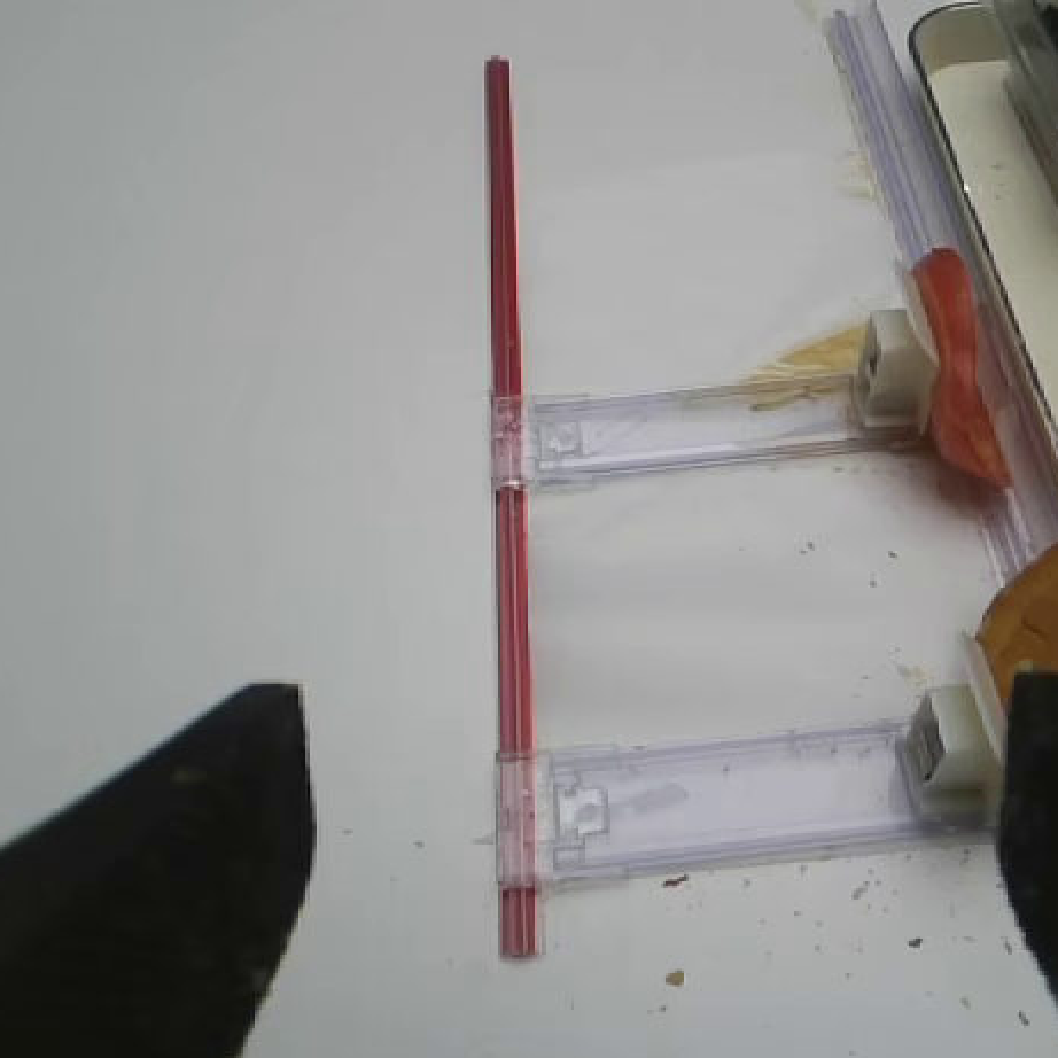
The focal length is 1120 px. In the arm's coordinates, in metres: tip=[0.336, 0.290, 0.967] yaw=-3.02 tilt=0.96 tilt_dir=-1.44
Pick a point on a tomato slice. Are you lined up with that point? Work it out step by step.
Tomato slice: at (965, 441)
Going straight down, the gripper lands at: (651, 1053)
Error right in the image: about 0.101 m
Error up in the image: about 0.170 m
Image right, in the arm's axes = (cos(yaw), sin(yaw)) = (cos(-3.02), sin(-3.02)) = (-0.993, -0.121)
Image up, in the arm's axes = (-sin(yaw), cos(yaw)) = (0.121, -0.993)
Move = error right * image right + error up * image up = 0.101 * (-0.993, -0.121) + 0.170 * (0.121, -0.993) = (-0.080, -0.181) m
Target = tip + move = (0.336, 0.290) + (-0.080, -0.181) = (0.256, 0.109) m
Length of the move = sqrt((-0.080)^2 + (-0.181)^2) = 0.198 m
Lined up (within 0.02 m)? 0.198 >= 0.02, so no
